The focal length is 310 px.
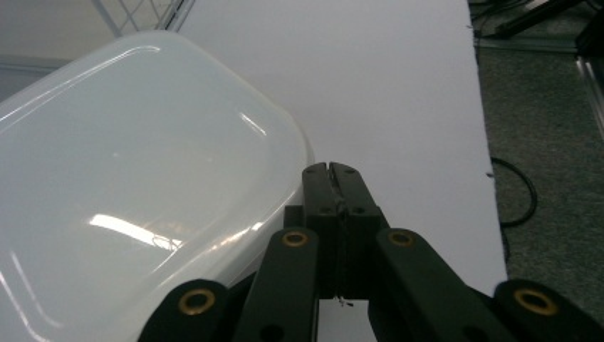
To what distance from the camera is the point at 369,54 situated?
0.763 ft

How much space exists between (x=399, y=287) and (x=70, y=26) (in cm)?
31.0

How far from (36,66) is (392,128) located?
0.271 metres

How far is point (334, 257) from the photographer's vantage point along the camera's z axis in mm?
80

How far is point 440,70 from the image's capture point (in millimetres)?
221

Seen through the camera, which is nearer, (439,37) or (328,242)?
(328,242)

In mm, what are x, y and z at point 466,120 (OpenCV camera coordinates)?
(106, -32, 197)

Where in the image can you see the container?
[134,193]

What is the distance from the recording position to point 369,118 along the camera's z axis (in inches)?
7.96

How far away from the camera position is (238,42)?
248 millimetres

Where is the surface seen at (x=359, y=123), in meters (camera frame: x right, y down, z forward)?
(0.038, -0.031, 0.201)

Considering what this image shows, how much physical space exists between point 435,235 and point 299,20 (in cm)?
19.8

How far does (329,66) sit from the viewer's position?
9.00 inches

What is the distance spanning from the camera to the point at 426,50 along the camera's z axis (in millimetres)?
232

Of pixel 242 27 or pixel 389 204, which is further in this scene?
pixel 242 27

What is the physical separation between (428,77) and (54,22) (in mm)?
298

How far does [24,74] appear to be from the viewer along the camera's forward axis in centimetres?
24.4

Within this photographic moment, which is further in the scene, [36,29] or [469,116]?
[36,29]
